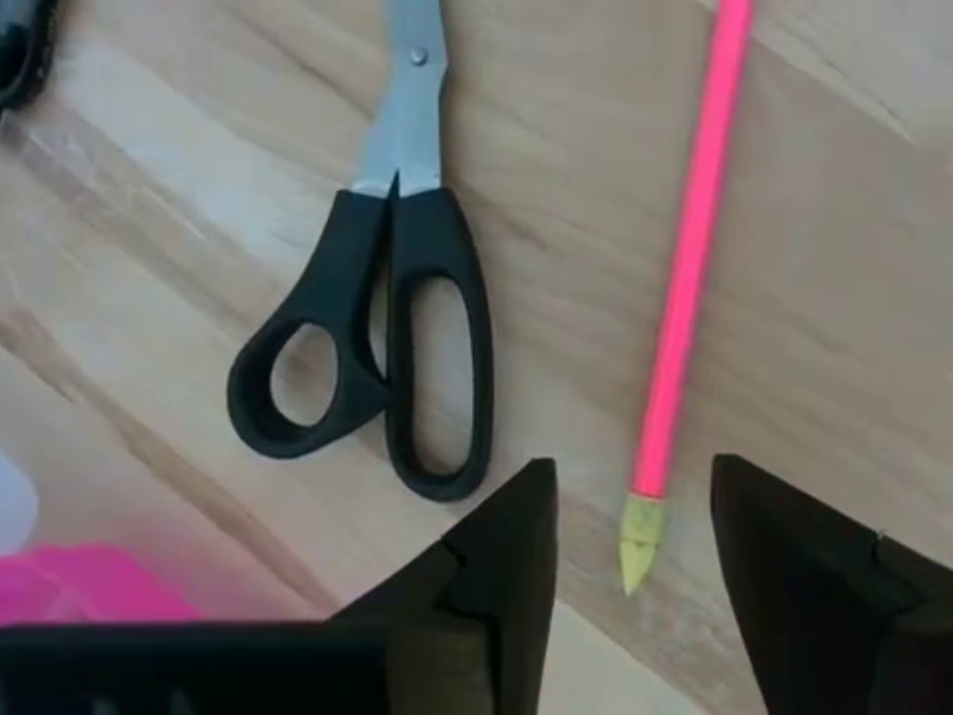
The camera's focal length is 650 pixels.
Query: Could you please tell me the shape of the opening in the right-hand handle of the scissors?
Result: It is a long, narrow oval.
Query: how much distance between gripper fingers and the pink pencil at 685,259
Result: 6.1 centimetres
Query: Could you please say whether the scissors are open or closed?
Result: The scissors appear to be closed.
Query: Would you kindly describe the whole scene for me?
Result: A pair of scissors with black handles and a bright pink pencil-like stick with a yellowish tip lie on a wooden surface. Dark gripper fingers reach in from the bottom edge, and there is something bright pink at the lower left. Part of another dark object shows in the upper left corner.
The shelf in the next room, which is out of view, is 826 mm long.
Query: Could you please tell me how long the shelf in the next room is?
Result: 826 mm
